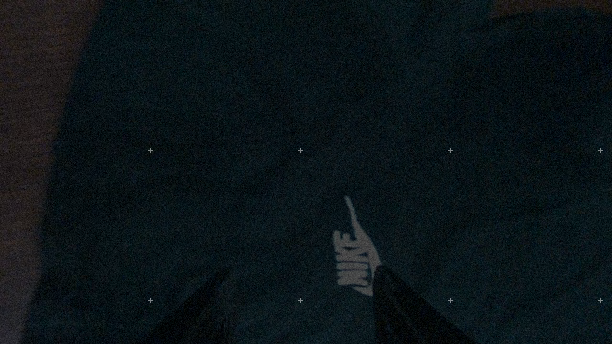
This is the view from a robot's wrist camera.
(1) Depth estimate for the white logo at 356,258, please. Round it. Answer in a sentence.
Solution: Seen from the camera, the white logo at 356,258 lies at a depth of 6 inches.
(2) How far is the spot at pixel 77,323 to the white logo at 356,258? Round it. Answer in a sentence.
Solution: The estimated distance from the white logo at 356,258 to the spot at pixel 77,323 is 5 inches.
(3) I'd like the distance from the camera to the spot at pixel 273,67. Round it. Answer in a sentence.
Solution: The z-distance from the camera to the spot at pixel 273,67 is 5 inches.
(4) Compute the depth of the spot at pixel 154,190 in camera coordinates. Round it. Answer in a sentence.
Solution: The spot at pixel 154,190 appears at a camera distance of 5 inches.
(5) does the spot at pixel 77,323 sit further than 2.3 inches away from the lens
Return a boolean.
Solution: true
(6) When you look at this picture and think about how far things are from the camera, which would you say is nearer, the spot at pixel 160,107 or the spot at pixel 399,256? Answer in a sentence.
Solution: In this photo, of the spot at pixel 160,107 and the spot at pixel 399,256, the one closer to the camera is the spot at pixel 160,107.
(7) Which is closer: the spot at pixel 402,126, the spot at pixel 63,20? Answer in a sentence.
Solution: Of the spot at pixel 402,126 and the spot at pixel 63,20, the camera is closer to the spot at pixel 63,20.
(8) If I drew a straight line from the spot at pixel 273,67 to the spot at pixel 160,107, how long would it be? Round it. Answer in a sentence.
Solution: From the spot at pixel 273,67 to the spot at pixel 160,107 it is 2 inches.
